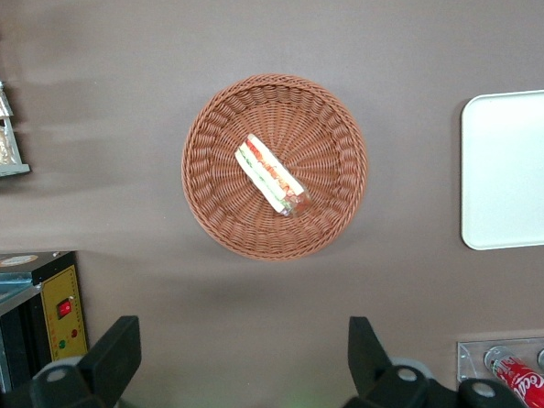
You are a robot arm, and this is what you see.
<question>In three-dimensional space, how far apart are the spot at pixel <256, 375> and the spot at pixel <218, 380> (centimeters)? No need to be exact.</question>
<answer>7 cm</answer>
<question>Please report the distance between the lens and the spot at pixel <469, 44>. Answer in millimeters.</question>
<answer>583 mm</answer>
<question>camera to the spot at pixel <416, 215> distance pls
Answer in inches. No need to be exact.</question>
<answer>25 in</answer>
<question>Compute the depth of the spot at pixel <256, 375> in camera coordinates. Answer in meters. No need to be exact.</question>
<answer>0.67 m</answer>
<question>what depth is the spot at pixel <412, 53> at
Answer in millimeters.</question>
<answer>586 mm</answer>
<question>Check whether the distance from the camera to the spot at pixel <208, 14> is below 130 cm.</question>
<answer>yes</answer>
